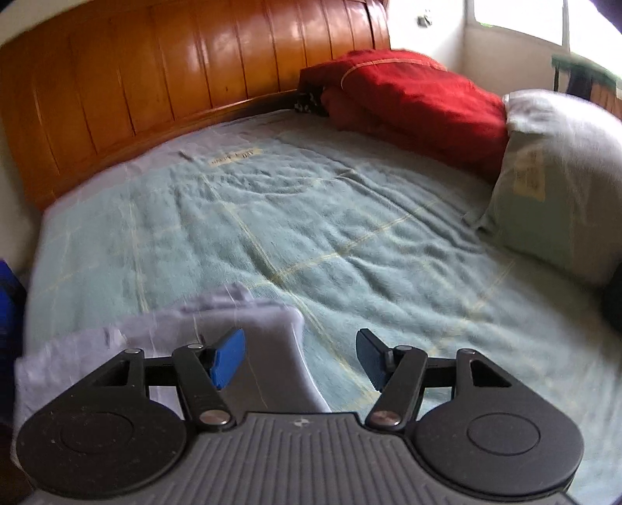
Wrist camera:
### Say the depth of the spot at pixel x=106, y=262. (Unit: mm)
341 mm

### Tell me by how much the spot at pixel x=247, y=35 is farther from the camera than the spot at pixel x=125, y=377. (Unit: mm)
615 mm

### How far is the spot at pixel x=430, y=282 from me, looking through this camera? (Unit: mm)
296 mm

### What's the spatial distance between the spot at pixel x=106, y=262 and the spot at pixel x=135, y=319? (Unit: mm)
155 mm

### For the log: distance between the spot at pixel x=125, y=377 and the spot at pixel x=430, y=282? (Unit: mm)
297 mm

